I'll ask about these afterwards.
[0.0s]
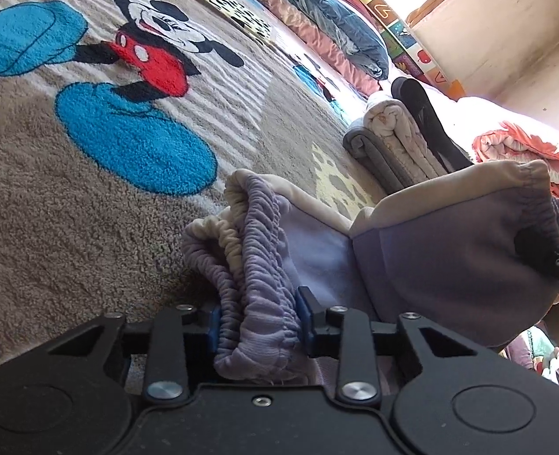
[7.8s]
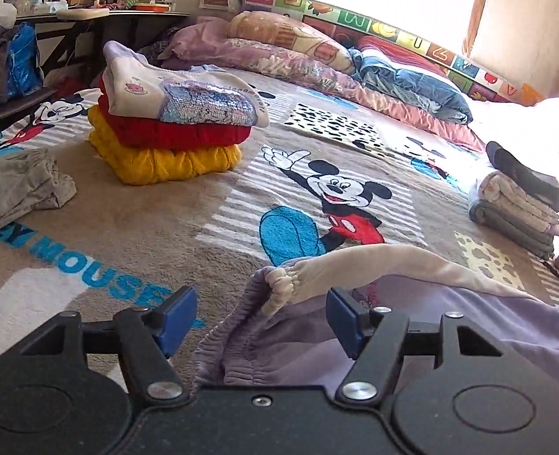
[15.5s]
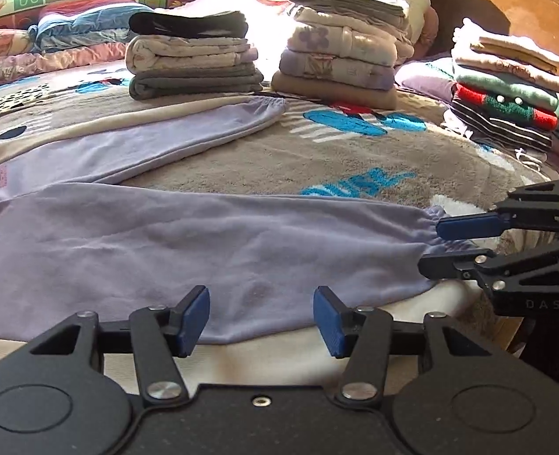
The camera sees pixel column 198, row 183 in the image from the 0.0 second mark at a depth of 193 mm.
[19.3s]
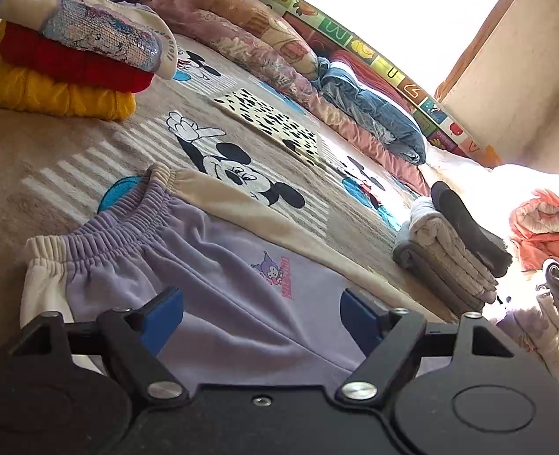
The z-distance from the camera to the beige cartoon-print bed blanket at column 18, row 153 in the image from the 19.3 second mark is 216 mm.
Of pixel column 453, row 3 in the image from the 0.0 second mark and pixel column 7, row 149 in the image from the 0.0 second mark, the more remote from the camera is pixel column 453, row 3 in the image from the 0.0 second mark.
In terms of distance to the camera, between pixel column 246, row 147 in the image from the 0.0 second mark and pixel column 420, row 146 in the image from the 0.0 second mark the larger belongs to pixel column 420, row 146 in the image from the 0.0 second mark.
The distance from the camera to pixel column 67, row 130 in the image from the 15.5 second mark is 338 mm.
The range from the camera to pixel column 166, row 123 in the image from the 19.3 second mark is 433 mm.
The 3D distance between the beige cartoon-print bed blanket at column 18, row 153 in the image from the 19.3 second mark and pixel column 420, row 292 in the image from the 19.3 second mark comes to 590 mm.
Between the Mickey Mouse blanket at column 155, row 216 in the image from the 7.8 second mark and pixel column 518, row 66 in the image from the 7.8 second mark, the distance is 2129 mm.
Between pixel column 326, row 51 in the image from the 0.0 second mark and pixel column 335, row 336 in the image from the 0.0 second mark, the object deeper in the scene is pixel column 326, row 51 in the image from the 0.0 second mark.
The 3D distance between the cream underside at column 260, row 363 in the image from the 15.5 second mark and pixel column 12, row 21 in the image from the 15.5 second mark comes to 1850 mm.
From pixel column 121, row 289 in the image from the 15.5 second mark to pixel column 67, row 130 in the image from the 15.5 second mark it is 291 mm.
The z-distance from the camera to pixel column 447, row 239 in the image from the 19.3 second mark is 521 mm.
